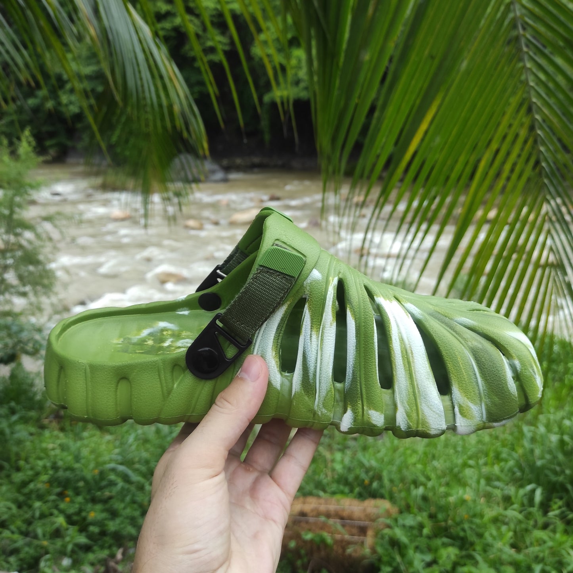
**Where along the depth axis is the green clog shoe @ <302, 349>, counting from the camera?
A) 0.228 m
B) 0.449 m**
B

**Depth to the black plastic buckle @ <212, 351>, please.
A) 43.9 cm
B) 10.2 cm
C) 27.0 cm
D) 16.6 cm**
A

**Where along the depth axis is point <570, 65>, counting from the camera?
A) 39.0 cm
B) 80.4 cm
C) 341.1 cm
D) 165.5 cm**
A

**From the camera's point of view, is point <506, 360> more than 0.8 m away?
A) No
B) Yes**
A

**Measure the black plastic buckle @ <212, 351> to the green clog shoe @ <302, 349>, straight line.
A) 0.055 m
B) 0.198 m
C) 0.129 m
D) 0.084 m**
A

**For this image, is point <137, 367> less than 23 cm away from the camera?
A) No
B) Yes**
A

